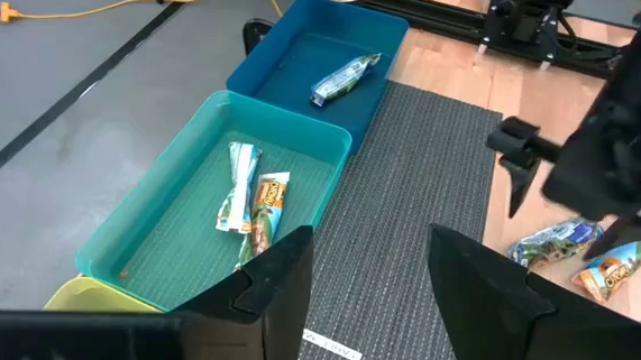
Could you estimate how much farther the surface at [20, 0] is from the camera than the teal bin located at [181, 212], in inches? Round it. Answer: 66
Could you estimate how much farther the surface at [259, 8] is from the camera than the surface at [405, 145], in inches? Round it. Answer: 64
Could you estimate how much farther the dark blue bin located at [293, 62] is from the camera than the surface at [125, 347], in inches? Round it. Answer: 22
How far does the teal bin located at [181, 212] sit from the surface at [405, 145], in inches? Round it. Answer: 12
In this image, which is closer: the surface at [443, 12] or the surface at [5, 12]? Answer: surface at [443, 12]
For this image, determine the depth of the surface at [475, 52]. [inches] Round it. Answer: 25
